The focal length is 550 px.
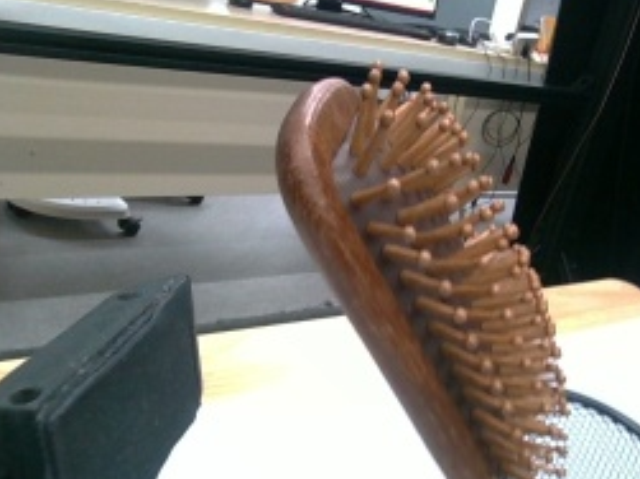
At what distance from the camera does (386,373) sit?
0.121 metres

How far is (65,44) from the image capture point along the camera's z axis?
86.4 centimetres

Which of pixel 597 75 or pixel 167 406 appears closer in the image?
pixel 167 406

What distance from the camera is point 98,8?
1.120m

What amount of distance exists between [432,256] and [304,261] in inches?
67.62

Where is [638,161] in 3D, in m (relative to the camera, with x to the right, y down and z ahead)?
(0.815, -0.201, 1.325)

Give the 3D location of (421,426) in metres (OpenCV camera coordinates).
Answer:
(0.024, 0.044, 0.127)

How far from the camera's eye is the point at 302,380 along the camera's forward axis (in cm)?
35.4

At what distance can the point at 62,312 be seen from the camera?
1426 mm

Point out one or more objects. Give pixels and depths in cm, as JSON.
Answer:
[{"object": "brush", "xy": [414, 263], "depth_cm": 10.5}]

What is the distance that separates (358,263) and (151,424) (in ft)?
0.160

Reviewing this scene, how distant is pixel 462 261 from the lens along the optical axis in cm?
9.9

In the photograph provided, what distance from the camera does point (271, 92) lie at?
1327 mm

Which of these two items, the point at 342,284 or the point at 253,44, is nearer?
the point at 342,284

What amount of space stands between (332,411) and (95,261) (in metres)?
1.475

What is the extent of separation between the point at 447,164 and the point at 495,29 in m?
1.827

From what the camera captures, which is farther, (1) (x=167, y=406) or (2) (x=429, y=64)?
(2) (x=429, y=64)

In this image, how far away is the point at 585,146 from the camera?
1276 mm
